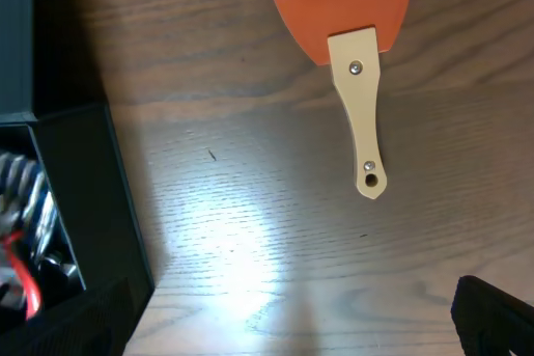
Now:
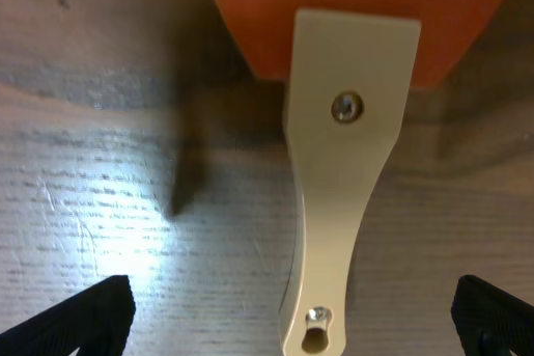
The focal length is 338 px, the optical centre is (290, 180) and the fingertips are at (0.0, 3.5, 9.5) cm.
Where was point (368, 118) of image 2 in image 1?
[365, 69]
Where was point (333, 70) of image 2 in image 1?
[346, 54]
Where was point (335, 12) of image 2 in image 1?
[341, 34]
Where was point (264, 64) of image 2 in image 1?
[319, 59]
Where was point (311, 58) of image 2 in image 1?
[336, 53]
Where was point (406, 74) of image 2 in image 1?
[375, 48]
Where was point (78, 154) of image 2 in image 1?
[257, 117]
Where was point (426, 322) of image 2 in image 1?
[433, 169]
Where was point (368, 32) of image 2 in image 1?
[355, 37]
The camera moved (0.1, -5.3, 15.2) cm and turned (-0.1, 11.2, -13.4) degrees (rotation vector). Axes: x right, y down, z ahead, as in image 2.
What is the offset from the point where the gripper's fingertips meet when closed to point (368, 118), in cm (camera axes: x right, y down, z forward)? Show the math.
Same point in image 1: (365, 69)
Lens distortion: small
Corrected for the turn = (365, 69) rotated by (0.1, -11.2, 13.4) degrees = (321, 84)
Disparity in x = 321 - 368 = -47 px
Pixels from centre = 321 - 290 = 31 px
Depth = (focal length * move right - pixels from centre * move ahead) / disparity = (338 * 0.1 - 31 * 15.2) / (-47) = (33.8 - 471.2) / (-47) = -437.4 / (-47) = 9.3 cm
Right of the camera = (x - centre x) * depth / focal length = (368 - 290) * 9.3 / 338 = 2.1 cm
Down from the camera = (y - centre y) * depth / focal length = (118 - 180) * 9.3 / 338 = -1.7 cm
Offset = (right, down, depth) - fingertips = (2.1, -1.7, 9.3) - (0.0, 3.5, 9.5) = (2.1, -5.2, -0.2) cm
Would closing now pinch that exact spot? no
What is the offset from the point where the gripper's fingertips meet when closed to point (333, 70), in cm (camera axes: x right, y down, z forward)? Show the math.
Same point in image 1: (346, 54)
Lens distortion: small
Corrected for the turn = (346, 54) rotated by (0.1, -11.2, 13.4) degrees = (307, 64)
Disparity in x = 307 - 333 = -26 px
Pixels from centre = 307 - 290 = 17 px
Depth = (focal length * move right - pixels from centre * move ahead) / disparity = (338 * 0.1 - 17 * 15.2) / (-26) = (33.8 - 258.4) / (-26) = -224.6 / (-26) = 8.6 cm
Right of the camera = (x - centre x) * depth / focal length = (333 - 290) * 8.6 / 338 = 1.1 cm
Down from the camera = (y - centre y) * depth / focal length = (70 - 180) * 8.6 / 338 = -2.8 cm
Offset = (right, down, depth) - fingertips = (1.1, -2.8, 8.6) - (0.0, 3.5, 9.5) = (1.1, -6.3, -0.9) cm
Would closing now pinch that exact spot? no
